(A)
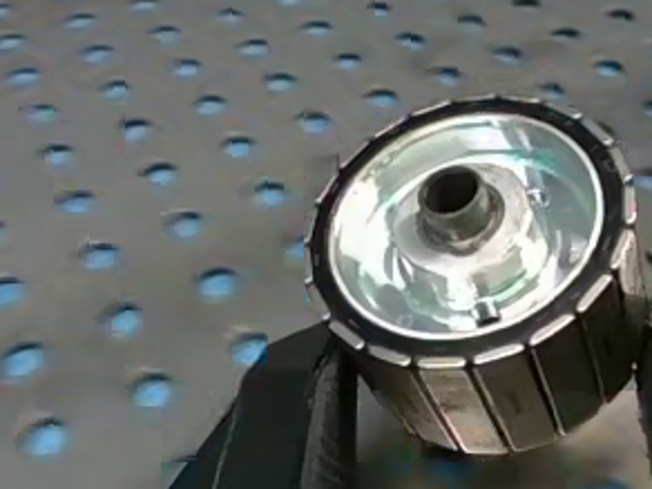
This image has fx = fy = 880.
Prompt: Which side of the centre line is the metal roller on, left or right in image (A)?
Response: Right

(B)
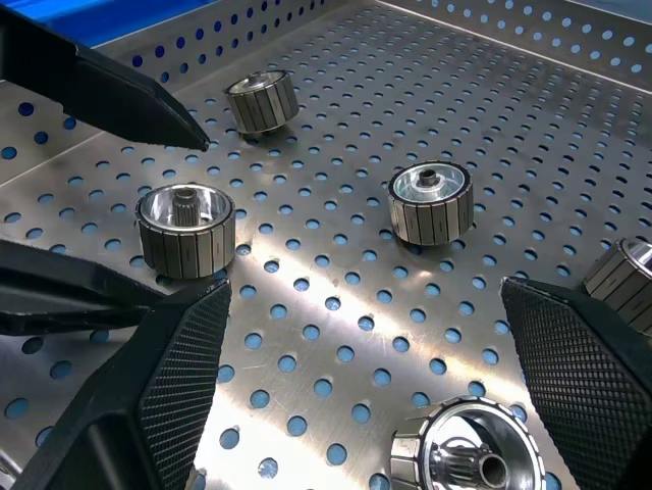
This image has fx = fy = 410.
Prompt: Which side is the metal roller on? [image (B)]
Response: Left

